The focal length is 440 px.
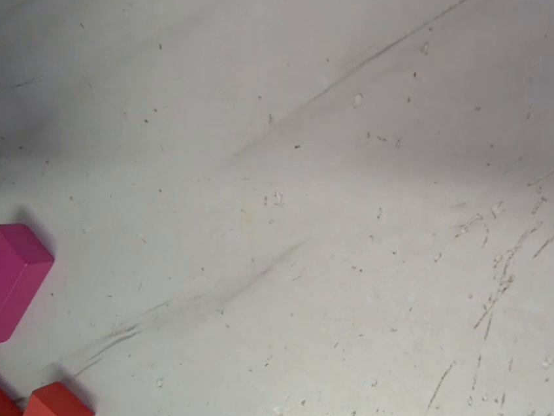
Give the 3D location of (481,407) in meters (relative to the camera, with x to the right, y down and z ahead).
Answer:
(0.082, 0.075, 0.160)

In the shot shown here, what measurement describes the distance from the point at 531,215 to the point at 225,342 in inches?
5.90

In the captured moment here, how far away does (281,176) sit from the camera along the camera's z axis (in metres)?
0.205

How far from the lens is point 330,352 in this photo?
0.193 metres

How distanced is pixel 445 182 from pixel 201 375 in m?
0.148

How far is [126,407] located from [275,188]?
5.47 inches

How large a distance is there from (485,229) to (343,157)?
6.6cm

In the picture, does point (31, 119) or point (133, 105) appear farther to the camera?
point (31, 119)

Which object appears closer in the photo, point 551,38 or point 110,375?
point 551,38

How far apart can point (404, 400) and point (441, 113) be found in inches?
4.45

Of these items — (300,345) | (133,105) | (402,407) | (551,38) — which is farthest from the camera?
(133,105)

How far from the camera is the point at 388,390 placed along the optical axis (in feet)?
0.589

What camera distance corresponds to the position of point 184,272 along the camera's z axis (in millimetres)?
232

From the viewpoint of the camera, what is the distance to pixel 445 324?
16.7 centimetres

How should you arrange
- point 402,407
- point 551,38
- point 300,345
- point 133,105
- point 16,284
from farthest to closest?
point 16,284
point 133,105
point 300,345
point 402,407
point 551,38

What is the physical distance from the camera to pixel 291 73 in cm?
20.2

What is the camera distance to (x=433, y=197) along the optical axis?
17.0 centimetres

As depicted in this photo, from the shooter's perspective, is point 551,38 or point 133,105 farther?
point 133,105

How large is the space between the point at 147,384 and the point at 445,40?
211 mm

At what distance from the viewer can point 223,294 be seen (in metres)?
0.221

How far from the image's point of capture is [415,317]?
0.174 metres

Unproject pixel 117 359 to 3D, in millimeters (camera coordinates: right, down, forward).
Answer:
(-80, 75, 254)

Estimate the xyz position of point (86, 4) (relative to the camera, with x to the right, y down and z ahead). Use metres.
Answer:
(-0.090, -0.094, 0.259)
